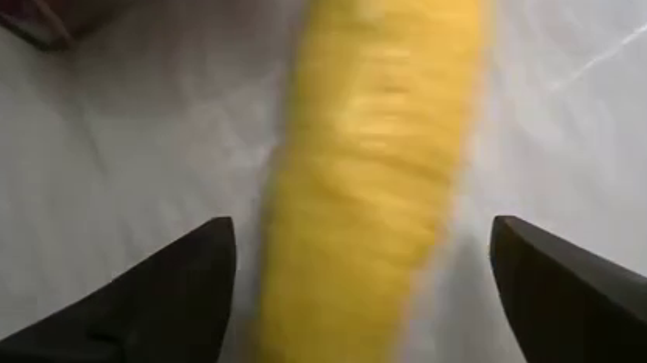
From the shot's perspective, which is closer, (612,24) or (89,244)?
(89,244)

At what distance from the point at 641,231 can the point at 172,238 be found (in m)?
0.115

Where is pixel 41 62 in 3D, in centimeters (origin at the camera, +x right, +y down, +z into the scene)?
(-7.2, -3.0, 12.3)

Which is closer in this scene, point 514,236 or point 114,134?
point 514,236

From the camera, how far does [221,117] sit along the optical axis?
0.124 meters

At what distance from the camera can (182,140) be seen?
0.400ft

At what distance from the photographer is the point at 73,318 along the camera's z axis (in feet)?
0.209

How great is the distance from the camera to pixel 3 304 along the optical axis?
11.0 cm

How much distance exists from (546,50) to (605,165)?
0.113 ft

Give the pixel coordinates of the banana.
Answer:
(380, 120)

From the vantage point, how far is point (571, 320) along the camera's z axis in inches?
3.10

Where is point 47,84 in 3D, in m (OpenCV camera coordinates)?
(-0.069, -0.024, 0.122)

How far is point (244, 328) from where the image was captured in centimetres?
11.4

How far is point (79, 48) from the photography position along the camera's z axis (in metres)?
0.125

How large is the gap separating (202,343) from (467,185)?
74 millimetres

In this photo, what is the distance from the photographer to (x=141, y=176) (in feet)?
0.391

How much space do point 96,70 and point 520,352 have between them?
12.3 cm

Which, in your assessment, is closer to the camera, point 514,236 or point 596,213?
point 514,236
